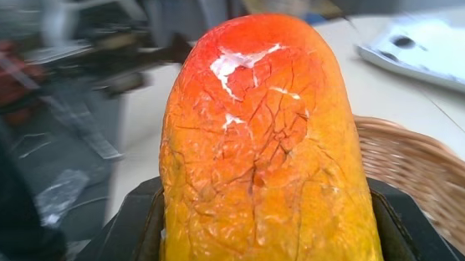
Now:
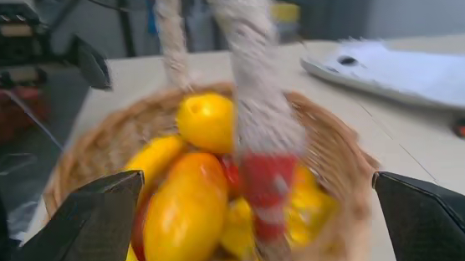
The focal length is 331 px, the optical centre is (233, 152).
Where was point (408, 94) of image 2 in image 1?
out of view
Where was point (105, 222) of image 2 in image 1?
on the gripper
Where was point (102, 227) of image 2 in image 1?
on the gripper
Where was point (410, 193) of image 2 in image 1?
on the gripper
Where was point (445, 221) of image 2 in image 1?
on the gripper
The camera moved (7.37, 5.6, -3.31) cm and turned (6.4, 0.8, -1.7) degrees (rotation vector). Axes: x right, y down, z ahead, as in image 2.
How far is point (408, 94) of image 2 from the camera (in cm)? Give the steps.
Same point in image 1: out of view, so can't triangulate
Depth ≈ 42.0 cm
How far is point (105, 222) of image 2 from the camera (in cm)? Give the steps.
Same point in image 1: it moves with the camera, so can't triangulate
Depth ≈ 7.4 cm
